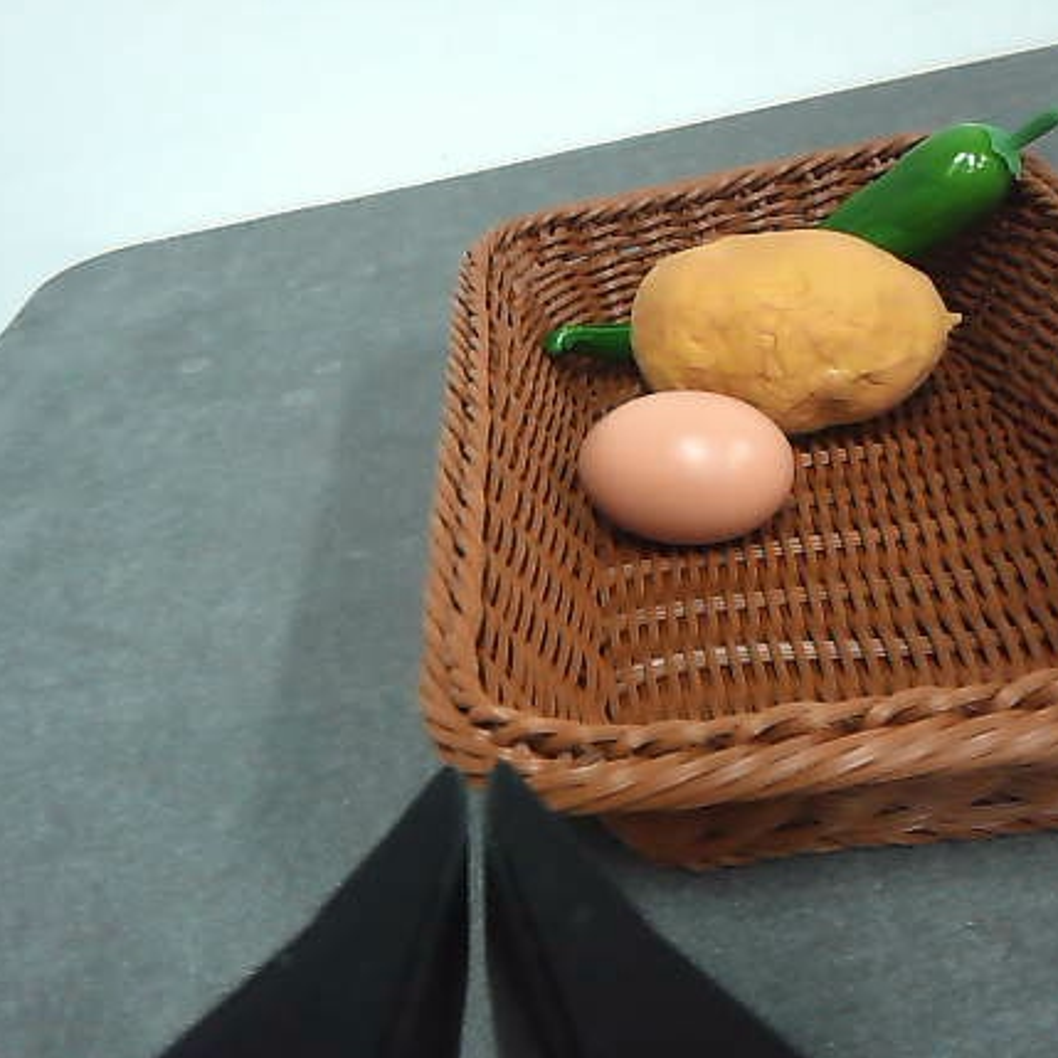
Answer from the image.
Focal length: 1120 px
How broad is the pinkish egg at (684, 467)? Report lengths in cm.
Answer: Approximately 5.9 cm.
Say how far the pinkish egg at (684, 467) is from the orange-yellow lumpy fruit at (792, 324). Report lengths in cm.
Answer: Approximately 5.8 cm.
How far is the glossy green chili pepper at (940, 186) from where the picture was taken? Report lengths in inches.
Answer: Approximately 14.1 in.
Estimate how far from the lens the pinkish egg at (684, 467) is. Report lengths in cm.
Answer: Approximately 30.0 cm.
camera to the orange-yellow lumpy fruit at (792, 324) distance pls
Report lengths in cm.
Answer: Approximately 32.1 cm.
